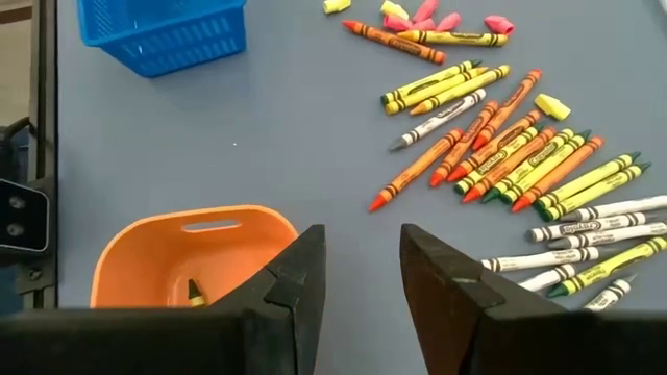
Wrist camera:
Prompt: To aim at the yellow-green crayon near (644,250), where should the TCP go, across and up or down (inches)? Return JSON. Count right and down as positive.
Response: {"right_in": 7.7, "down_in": 2.5}

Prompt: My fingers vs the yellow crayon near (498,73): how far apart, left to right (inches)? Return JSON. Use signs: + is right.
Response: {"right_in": 4.8}

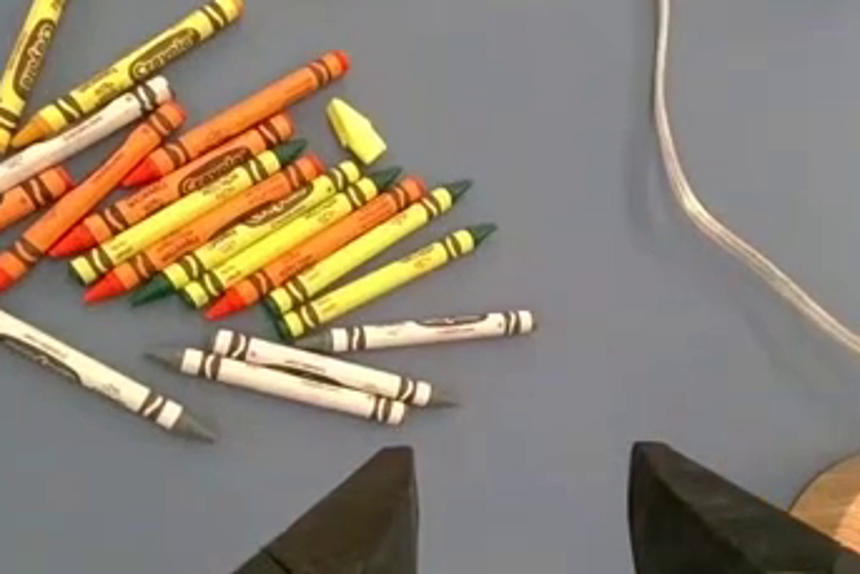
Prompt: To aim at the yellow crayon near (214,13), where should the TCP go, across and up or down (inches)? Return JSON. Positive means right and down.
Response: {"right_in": -3.6, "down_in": -2.7}

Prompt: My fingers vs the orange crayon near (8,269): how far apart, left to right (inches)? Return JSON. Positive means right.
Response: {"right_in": -5.8}

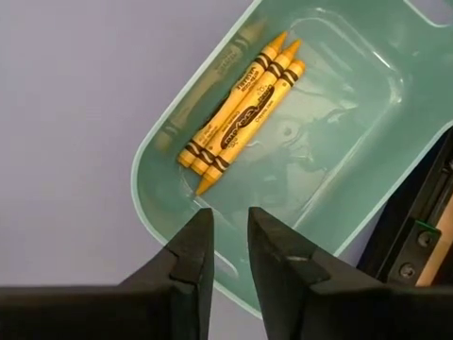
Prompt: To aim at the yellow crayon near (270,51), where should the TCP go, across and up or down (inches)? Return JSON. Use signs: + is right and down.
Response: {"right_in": 0.9, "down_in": -2.2}

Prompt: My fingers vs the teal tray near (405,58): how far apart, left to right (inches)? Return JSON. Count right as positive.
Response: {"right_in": 3.7}

